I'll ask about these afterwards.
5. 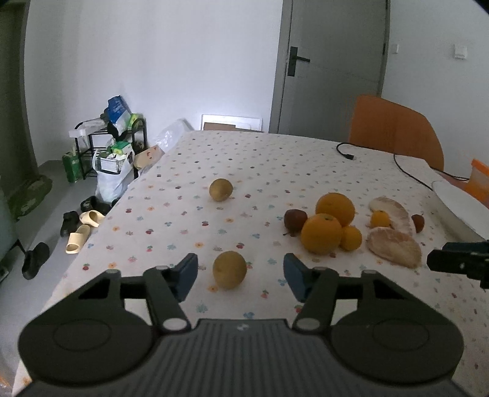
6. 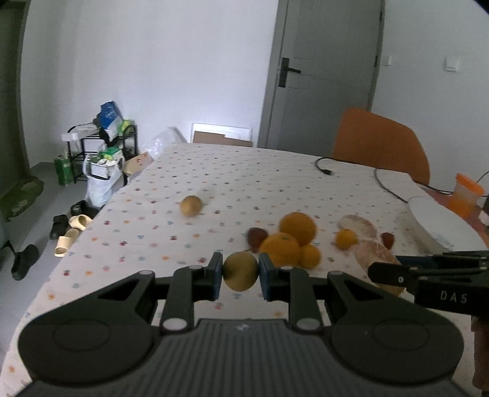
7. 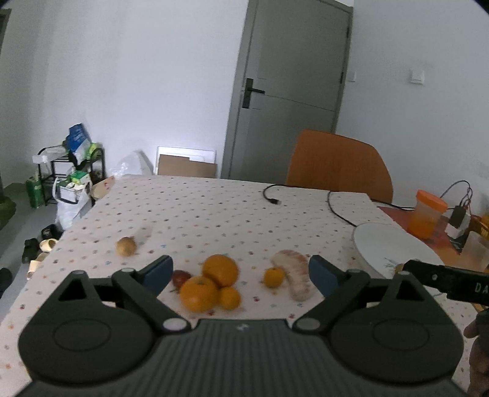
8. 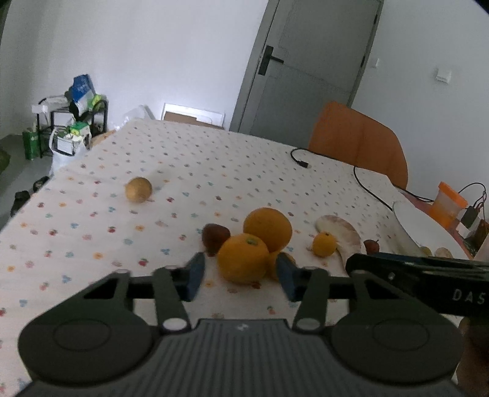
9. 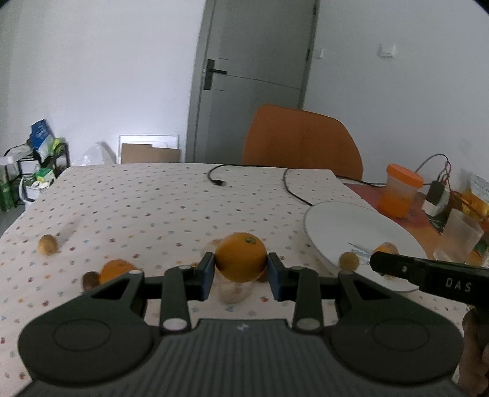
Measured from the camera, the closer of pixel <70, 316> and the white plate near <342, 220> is pixel <70, 316>.
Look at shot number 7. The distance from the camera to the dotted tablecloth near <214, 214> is 16.3 inches.
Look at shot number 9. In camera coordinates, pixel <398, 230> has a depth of 12.7 inches.
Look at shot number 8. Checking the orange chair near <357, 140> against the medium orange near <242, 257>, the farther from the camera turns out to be the orange chair.
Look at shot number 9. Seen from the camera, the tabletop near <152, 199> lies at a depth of 14.1 inches.
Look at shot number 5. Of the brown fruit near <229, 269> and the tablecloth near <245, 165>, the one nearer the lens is the brown fruit.
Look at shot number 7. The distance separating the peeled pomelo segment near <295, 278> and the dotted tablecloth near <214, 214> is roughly 7.9 inches.
